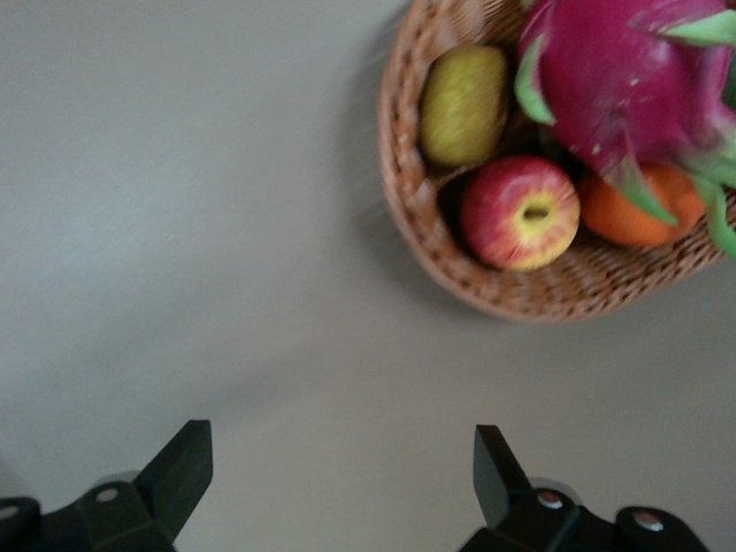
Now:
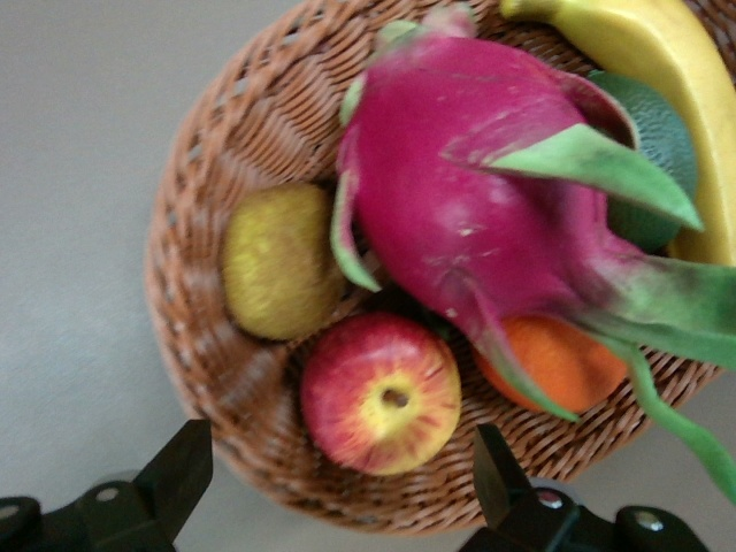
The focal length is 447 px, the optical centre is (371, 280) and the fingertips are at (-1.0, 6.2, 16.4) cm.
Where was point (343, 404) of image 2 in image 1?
[503, 210]
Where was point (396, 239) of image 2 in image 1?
[574, 87]
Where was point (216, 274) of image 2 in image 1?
[418, 110]
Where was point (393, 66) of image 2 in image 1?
out of view
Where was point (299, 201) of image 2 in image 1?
[492, 58]
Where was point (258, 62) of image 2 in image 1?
out of view
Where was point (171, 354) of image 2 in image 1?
[391, 159]
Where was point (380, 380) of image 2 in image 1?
[531, 196]
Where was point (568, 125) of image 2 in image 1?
[722, 10]
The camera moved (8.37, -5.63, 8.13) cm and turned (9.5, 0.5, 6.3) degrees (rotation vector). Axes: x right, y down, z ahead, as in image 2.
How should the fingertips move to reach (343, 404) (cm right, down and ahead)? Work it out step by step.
Match in image 1: (503, 210)
Lens distortion: small
Corrected for the turn = (503, 210) rotated by (-9.5, -0.5, -6.3) degrees = (493, 271)
Shift in x = 493 − 343 = 150 px
Pixels from centre = 493 − 371 = 122 px
Depth = (focal length × move right − pixels from centre × move ahead) ÷ shift = (447 × 8.37 − 122 × 8.13) ÷ 150 = (3741.39 − 991.86) ÷ 150 = 2749.53 ÷ 150 = 18.3 cm
Right of the camera = (x − centre x) × depth ÷ focal length = (343 − 371) × 18.3 ÷ 447 = -1.1 cm
Down from the camera = (y − centre y) × depth ÷ focal length = (404 − 280) × 18.3 ÷ 447 = 5.1 cm
From the fingertips = (right, down, depth) − fingertips = (-1.1, 5.1, 18.3) − (-1.0, 6.2, 16.4) = (-0.1, -1.1, 1.9) cm
Is that point where the fingertips would close? no
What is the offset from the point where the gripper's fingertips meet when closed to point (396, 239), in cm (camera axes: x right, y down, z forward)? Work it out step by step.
Match in image 1: (574, 87)
Lens distortion: small
Corrected for the turn = (574, 87) rotated by (-9.5, -0.5, -6.3) degrees = (541, 151)
Shift in x = 541 − 396 = 145 px
Pixels from centre = 541 − 371 = 170 px
Depth = (focal length × move right − pixels from centre × move ahead) ÷ shift = (447 × 8.37 − 170 × 8.13) ÷ 145 = (3741.39 − 1382.1) ÷ 145 = 2359.29 ÷ 145 = 16.3 cm
Right of the camera = (x − centre x) × depth ÷ focal length = (396 − 371) × 16.3 ÷ 447 = 0.9 cm
Down from the camera = (y − centre y) × depth ÷ focal length = (239 − 280) × 16.3 ÷ 447 = -1.5 cm
From the fingertips = (right, down, depth) − fingertips = (0.9, -1.5, 16.3) − (-1.0, 6.2, 16.4) = (1.9, -7.7, -0.1) cm
Is that point where the fingertips would close? no
